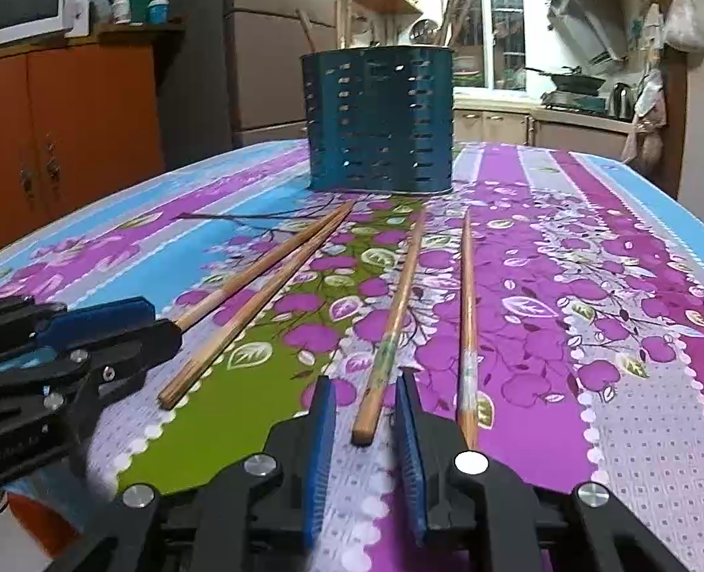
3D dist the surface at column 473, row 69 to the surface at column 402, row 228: 3605 mm.
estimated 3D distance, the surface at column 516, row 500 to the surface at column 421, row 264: 171 mm.
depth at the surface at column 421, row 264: 225 mm.
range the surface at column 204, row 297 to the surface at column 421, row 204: 201 mm.
